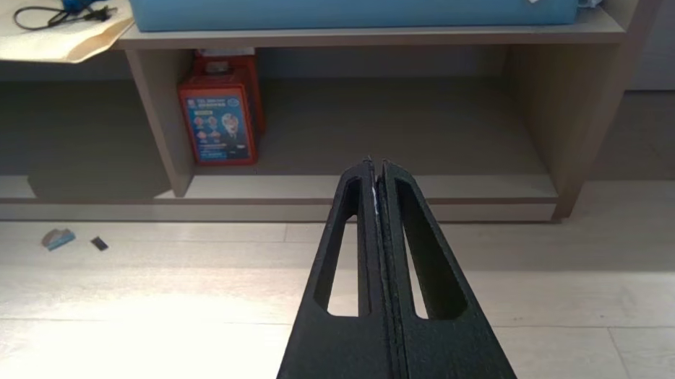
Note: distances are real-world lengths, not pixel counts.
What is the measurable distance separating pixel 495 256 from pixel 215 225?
585mm

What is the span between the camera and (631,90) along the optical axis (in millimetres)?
1339

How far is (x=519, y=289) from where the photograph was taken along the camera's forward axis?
2.899 feet

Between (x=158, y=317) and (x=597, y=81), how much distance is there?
2.890 feet

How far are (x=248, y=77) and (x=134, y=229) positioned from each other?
0.409m

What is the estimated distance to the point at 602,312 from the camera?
844 millimetres

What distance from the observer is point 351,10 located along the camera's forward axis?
73.6 centimetres

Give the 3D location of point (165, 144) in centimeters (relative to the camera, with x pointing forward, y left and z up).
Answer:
(88.9, 32.4, 8.7)

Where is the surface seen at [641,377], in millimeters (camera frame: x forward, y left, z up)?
(754, -493, -305)

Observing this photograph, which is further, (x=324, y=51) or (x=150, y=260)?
(x=324, y=51)

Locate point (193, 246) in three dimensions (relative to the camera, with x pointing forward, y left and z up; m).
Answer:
(0.974, 0.298, -0.118)

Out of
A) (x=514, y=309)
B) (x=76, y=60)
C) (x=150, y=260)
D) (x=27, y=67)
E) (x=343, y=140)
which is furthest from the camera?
(x=27, y=67)

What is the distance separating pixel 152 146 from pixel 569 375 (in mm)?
965

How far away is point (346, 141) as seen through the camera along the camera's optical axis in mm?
1100

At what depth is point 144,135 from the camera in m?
1.129

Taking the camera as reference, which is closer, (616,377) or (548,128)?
(616,377)

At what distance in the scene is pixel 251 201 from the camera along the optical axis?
38.59 inches

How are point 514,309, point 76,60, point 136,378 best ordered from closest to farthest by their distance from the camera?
1. point 76,60
2. point 136,378
3. point 514,309

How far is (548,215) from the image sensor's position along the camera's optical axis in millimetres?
990

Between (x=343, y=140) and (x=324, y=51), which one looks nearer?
(x=343, y=140)

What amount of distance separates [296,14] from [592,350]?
2.432 feet

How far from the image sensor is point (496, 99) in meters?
1.204

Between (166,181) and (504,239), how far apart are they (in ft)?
2.385
